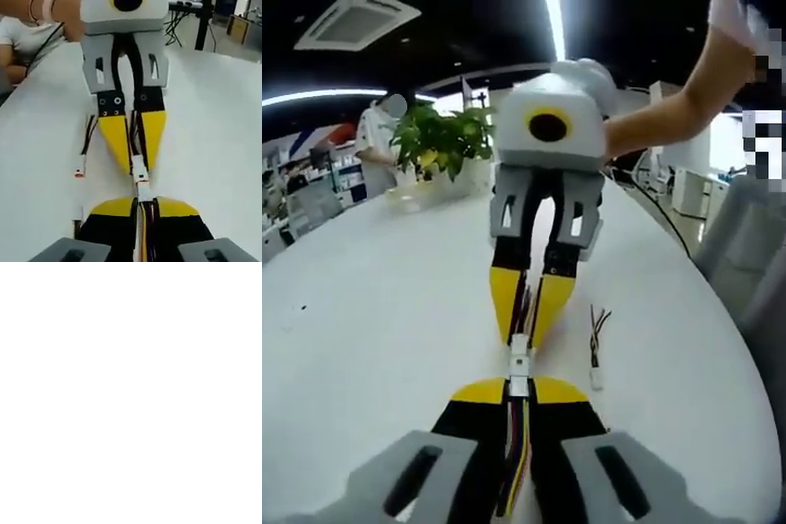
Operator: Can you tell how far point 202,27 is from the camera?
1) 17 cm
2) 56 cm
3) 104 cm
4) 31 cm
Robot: 2) 56 cm
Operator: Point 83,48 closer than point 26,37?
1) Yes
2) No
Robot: 1) Yes
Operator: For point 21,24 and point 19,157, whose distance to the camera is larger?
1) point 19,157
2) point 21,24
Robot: 2) point 21,24
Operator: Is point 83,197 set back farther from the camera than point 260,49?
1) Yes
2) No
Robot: 2) No
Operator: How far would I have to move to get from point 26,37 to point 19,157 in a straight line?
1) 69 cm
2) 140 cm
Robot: 1) 69 cm
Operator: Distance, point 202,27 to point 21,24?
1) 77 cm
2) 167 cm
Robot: 1) 77 cm
